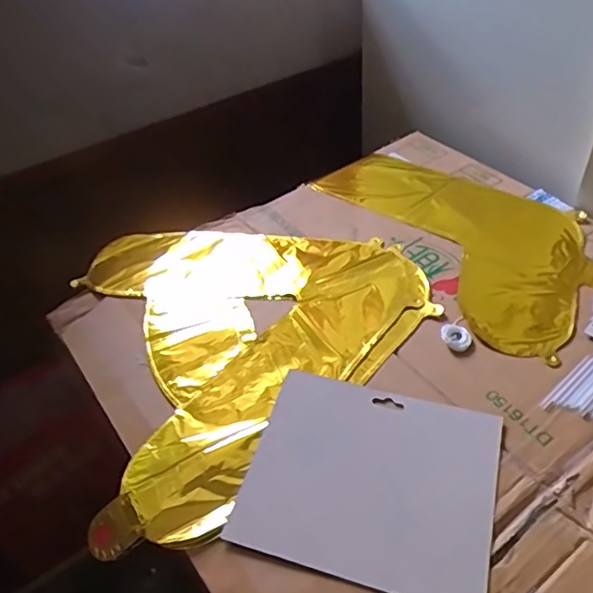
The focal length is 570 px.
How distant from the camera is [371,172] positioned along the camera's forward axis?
2.638ft

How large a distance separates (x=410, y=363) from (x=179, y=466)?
0.234 meters

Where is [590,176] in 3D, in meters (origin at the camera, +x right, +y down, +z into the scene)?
(0.359, -0.147, 0.693)

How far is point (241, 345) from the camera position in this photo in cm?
58.4

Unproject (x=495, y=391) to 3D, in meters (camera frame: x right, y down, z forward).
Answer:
(0.181, 0.086, 0.516)

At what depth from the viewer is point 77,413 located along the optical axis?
40.51 inches

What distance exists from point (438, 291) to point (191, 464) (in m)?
0.313

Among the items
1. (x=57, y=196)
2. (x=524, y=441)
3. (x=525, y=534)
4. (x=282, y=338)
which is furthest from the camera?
(x=57, y=196)

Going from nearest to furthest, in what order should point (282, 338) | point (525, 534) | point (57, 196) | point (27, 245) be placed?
point (525, 534)
point (282, 338)
point (57, 196)
point (27, 245)

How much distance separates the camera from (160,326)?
2.011 feet

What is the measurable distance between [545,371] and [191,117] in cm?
83.5

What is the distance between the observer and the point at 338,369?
1.789 feet

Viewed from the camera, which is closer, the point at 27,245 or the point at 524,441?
the point at 524,441

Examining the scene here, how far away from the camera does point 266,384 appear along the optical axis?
543mm

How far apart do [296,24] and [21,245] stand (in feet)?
2.584

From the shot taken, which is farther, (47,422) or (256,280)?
(47,422)

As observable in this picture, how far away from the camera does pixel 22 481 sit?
3.377 feet

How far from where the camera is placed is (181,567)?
0.951 m

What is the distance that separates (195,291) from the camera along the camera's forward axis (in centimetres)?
64.2

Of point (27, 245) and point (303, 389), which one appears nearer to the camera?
point (303, 389)

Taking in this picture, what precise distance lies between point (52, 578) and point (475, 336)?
30.81 inches

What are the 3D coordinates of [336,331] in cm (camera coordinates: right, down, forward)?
(4.1, 3.6, 58.3)

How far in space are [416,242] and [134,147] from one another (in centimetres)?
64.8
